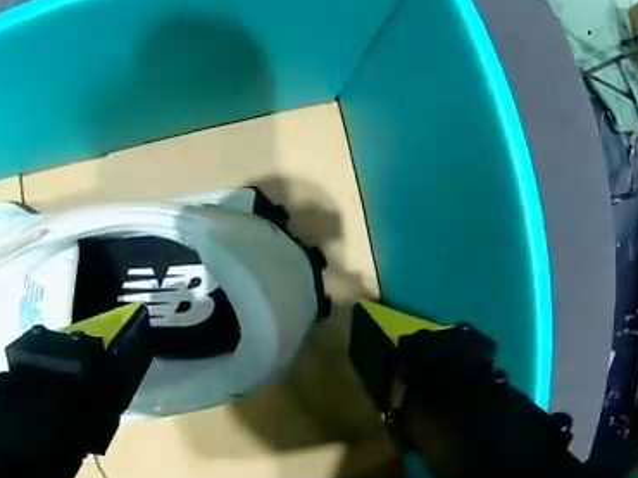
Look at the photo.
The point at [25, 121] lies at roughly 11.1 centimeters from the camera.
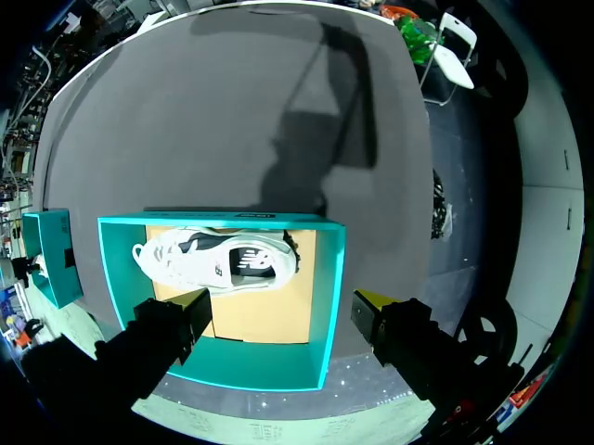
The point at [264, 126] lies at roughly 33.6 centimeters from the camera.
